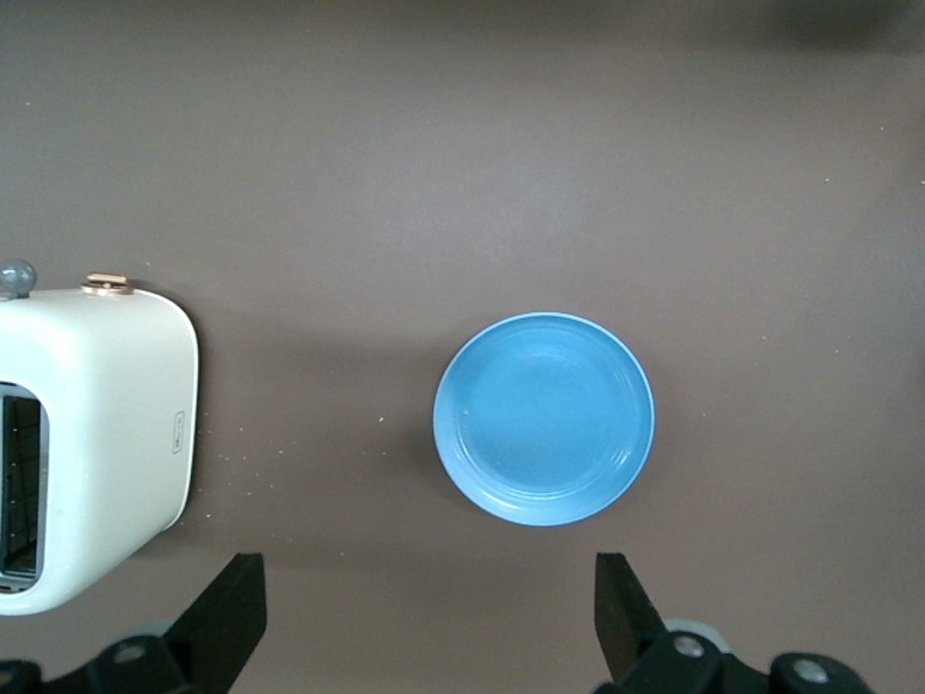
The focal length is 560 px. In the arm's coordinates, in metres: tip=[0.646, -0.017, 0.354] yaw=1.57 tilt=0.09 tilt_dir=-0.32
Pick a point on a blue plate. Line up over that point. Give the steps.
Blue plate: at (544, 411)
Where the gripper would land: (466, 357)
Error right in the picture: about 0.071 m
Error up in the picture: about -0.055 m
Picture right, in the arm's axes = (cos(yaw), sin(yaw)) = (cos(1.57), sin(1.57)) = (0.001, 1.000)
Picture up, in the arm's axes = (-sin(yaw), cos(yaw)) = (-1.000, 0.001)
Move = error right * picture right + error up * picture up = 0.071 * (0.001, 1.000) + (-0.055) * (-1.000, 0.001) = (0.055, 0.071) m
Goal = tip + move = (0.646, -0.017) + (0.055, 0.071) = (0.701, 0.054) m
Length of the move = sqrt(0.055^2 + 0.071^2) = 0.090 m
Already lined up (within 0.02 m)? 0.090 >= 0.02, so no
